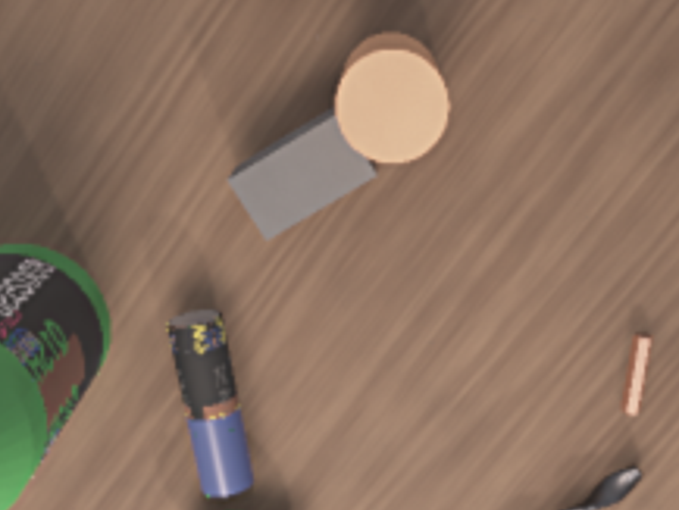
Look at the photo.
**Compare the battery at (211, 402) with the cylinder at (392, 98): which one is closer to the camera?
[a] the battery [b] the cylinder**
[b] the cylinder

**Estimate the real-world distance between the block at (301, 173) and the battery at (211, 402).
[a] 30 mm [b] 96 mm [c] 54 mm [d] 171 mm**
[b] 96 mm

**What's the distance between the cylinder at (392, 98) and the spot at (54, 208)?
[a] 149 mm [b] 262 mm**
[a] 149 mm

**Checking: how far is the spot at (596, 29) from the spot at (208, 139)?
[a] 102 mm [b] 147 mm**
[b] 147 mm

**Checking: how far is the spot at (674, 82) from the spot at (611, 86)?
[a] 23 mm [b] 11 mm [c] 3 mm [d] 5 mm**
[a] 23 mm

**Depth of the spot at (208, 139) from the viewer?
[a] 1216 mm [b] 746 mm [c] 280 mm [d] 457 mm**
[d] 457 mm

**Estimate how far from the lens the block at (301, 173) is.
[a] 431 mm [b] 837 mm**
[a] 431 mm

